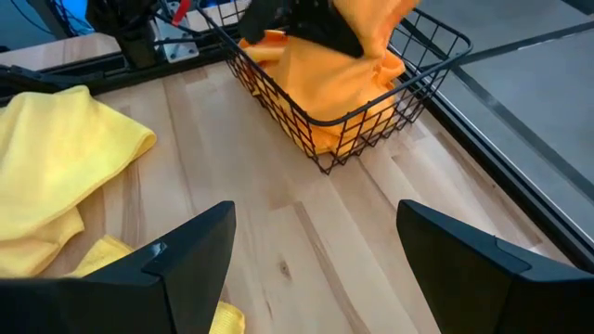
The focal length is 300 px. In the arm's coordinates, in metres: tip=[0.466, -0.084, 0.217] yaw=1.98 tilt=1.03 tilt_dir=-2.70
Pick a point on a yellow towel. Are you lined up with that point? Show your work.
Yellow towel: at (71, 142)
Going straight down, the gripper lands at: (319, 332)
Gap right in the picture ~ -0.306 m
Gap up in the picture ~ 0.208 m
Picture right, in the arm's axes = (cos(yaw), sin(yaw)) = (cos(1.98), sin(1.98)) = (-0.398, 0.917)
Picture up, in the arm's axes = (-sin(yaw), cos(yaw)) = (-0.917, -0.398)
Move = gap right * picture right + gap up * picture up = -0.306 * (-0.398, 0.917) + 0.208 * (-0.917, -0.398) = (-0.069, -0.363) m
New position = tip + move = (0.466, -0.084) + (-0.069, -0.363) = (0.397, -0.447) m
Length of the move = sqrt((-0.069)**2 + (-0.363)**2) = 0.369 m
Lined up (within 0.02 m)? 0.369 >= 0.02, so no
